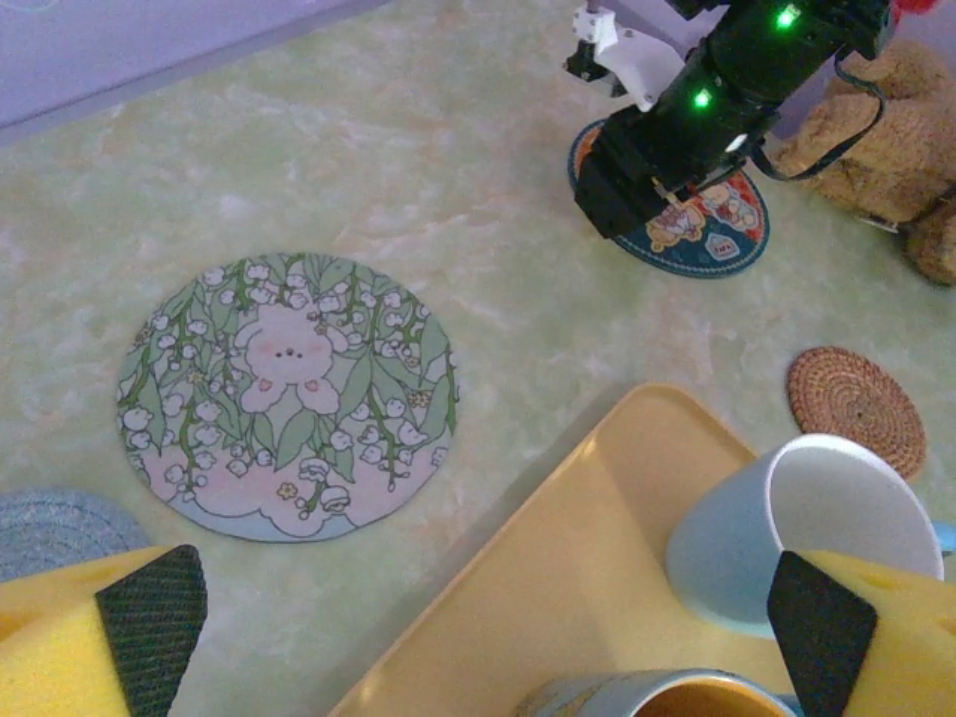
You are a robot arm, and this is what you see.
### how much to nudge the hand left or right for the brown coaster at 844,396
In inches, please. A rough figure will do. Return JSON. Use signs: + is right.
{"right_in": 10}

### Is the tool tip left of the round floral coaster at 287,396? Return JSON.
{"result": false}

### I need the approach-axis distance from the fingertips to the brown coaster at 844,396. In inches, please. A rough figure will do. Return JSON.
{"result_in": 11}

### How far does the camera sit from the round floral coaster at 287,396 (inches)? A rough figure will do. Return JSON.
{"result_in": 13}

